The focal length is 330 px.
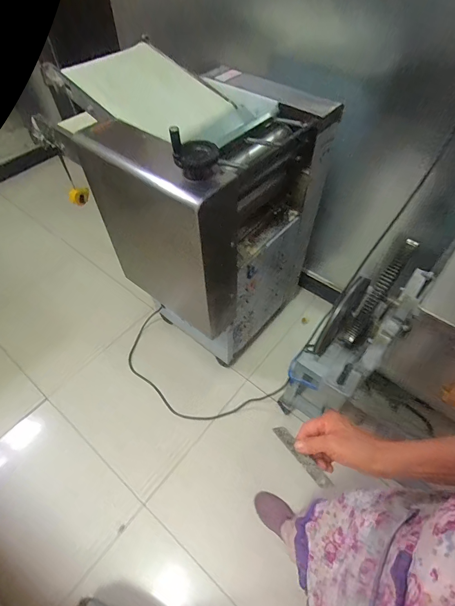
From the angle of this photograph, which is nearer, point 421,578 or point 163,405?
point 421,578

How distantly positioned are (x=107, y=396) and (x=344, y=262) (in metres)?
1.314

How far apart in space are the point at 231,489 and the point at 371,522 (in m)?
0.768

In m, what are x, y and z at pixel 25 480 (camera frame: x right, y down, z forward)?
(-0.739, 0.650, 1.190)

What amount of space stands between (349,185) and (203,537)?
141.7 cm

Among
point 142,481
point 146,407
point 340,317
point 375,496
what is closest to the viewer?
point 375,496

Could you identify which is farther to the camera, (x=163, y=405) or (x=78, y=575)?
(x=163, y=405)

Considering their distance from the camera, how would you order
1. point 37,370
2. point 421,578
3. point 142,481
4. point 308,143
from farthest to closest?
point 37,370
point 142,481
point 308,143
point 421,578

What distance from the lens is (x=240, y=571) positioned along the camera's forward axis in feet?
3.442

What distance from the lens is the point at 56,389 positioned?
4.869ft

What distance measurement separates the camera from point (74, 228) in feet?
6.569

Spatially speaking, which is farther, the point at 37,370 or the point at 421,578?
the point at 37,370

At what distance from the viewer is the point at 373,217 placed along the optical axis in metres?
1.444

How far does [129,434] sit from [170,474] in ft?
0.779

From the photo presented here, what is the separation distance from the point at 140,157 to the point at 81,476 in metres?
1.133

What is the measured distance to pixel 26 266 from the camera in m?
2.085

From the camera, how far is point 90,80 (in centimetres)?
92.7

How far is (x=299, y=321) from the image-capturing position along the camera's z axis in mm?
1624

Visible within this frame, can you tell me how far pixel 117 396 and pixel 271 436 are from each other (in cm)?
67.2

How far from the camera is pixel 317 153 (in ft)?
3.414

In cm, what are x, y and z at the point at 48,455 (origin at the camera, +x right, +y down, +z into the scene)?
(-68.7, 58.5, 124.9)

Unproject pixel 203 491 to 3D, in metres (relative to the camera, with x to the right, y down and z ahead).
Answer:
(-0.085, 0.672, 1.159)

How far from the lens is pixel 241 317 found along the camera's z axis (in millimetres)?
1245
